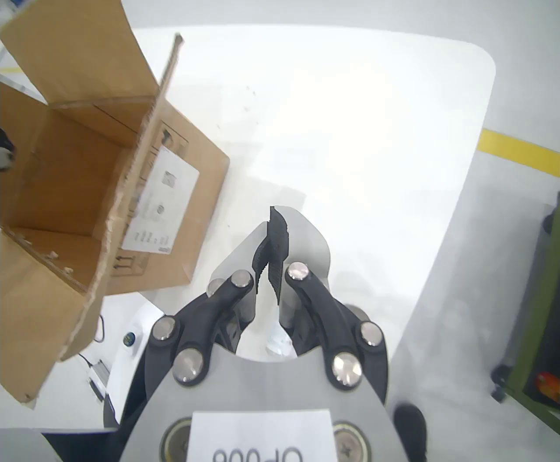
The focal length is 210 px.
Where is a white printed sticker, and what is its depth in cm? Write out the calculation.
Location: (160, 206)
Opposite edges: (144, 252), (180, 157)
Apparent size = √((180 - 144)² + (252 - 157)²) = 102 px
Physical size ≈ 12.8 cm
Depth = focal length × physical size / apparent size = 210 × 12.8 / 102 = 26.4 cm
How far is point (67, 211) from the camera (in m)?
0.413
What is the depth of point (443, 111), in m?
0.276
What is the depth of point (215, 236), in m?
0.366
